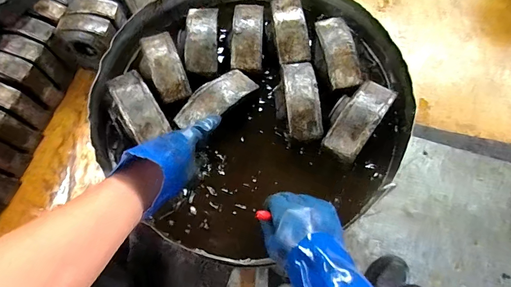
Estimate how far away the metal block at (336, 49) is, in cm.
61.8
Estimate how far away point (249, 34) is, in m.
0.629
